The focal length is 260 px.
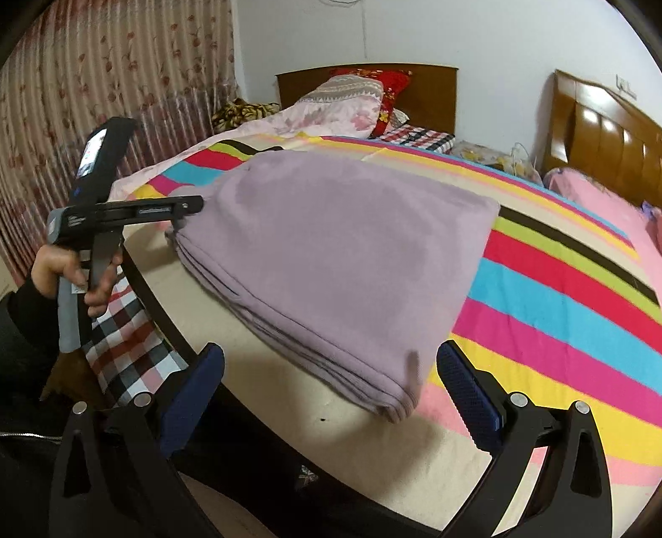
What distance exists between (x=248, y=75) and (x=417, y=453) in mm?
2742

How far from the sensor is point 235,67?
1761 mm

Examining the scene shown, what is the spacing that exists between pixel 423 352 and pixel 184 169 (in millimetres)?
608

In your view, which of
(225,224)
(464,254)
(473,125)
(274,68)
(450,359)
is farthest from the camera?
(274,68)

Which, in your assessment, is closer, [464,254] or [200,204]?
[464,254]

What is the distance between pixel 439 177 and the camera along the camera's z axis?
387 mm

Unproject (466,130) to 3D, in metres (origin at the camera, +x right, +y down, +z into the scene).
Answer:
(0.851, -0.876, 1.311)

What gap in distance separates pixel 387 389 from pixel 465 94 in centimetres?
172.8

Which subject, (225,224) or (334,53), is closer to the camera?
(225,224)

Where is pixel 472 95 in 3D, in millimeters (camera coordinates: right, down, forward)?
(853, -1056, 1141)

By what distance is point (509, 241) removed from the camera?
0.252m

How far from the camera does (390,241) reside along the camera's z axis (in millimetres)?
189

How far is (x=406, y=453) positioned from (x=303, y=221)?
0.187 metres

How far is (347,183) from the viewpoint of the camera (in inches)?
9.88

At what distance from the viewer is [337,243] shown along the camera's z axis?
0.191 meters

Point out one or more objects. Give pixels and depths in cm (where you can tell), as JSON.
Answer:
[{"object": "checked sheet", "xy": [127, 340], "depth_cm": 40.4}, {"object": "wooden headboard", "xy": [434, 96], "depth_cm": 126.9}, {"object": "pink floral quilt", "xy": [329, 109], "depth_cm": 123.0}, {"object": "red pillow", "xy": [392, 92], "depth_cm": 123.6}, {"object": "striped bedspread", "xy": [560, 298]}]

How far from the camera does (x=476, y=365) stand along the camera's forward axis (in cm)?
15.1

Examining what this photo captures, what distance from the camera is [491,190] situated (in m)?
0.356
